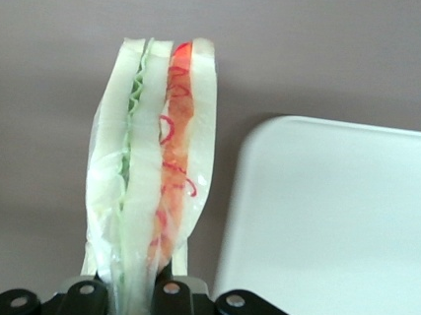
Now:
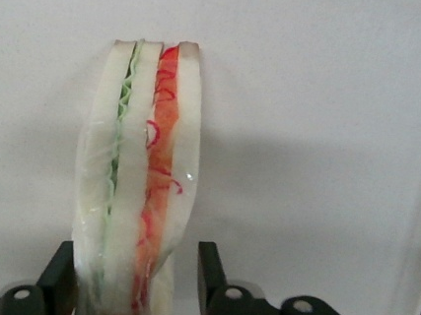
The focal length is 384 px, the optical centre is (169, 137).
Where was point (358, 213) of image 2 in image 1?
out of view
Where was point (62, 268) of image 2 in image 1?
on the gripper
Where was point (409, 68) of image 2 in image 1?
out of view
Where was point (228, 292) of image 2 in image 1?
on the gripper
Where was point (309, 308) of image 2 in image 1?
on the gripper
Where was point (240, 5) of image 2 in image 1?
out of view
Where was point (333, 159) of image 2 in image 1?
out of view
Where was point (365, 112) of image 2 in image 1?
out of view
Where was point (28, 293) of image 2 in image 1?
on the gripper
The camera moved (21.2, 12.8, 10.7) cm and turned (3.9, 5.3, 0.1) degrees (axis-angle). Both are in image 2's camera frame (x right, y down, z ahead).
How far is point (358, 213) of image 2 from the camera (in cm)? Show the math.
Match in image 1: out of view, so can't triangulate
Depth by eye ~ 24.4 cm
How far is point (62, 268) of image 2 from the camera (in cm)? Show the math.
Match in image 1: it moves with the camera, so can't triangulate
Depth by eye ~ 13.4 cm
